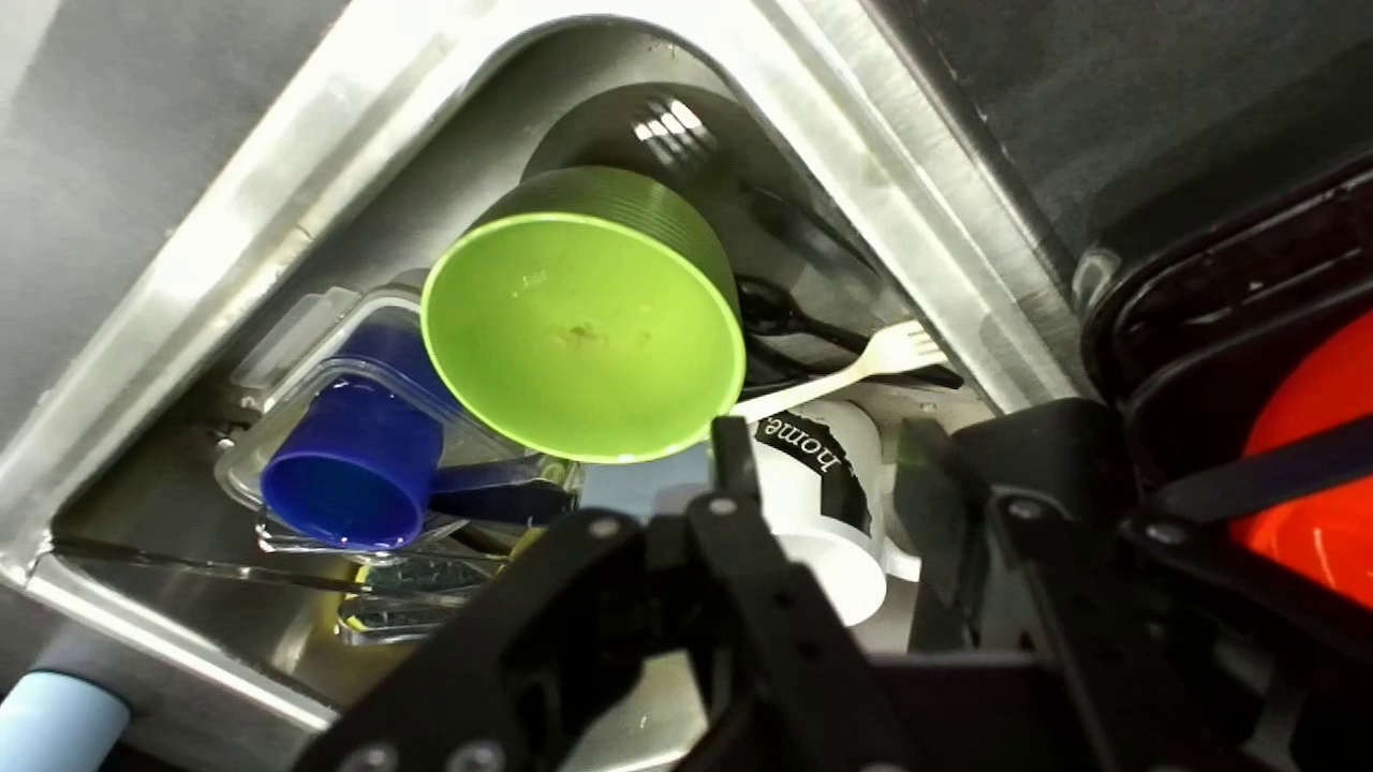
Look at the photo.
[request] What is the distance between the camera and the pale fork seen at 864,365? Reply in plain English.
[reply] In this image, the depth of the pale fork seen at 864,365 is roughly 42.6 cm.
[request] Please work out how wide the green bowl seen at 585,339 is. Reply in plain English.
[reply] The physical width of the green bowl seen at 585,339 comes out to 14.0 cm.
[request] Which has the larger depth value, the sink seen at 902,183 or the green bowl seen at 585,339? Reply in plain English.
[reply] Comparing how far the sink seen at 902,183 and the green bowl seen at 585,339 are from the camera, the farther is the green bowl.
